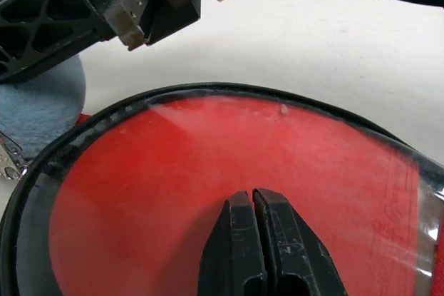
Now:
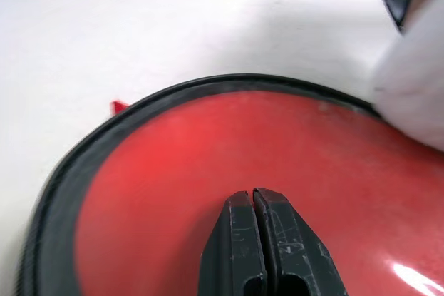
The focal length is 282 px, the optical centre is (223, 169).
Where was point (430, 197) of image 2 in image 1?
out of view
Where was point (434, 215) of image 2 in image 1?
out of view
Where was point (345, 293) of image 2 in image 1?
on the gripper
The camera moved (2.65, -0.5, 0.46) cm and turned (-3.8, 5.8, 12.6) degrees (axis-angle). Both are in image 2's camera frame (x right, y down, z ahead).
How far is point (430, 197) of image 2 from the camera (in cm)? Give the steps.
Match in image 1: out of view, so can't triangulate
Depth by eye ≈ 12.0 cm
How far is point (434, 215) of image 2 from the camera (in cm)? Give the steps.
Match in image 1: out of view, so can't triangulate
Depth by eye ≈ 11.5 cm
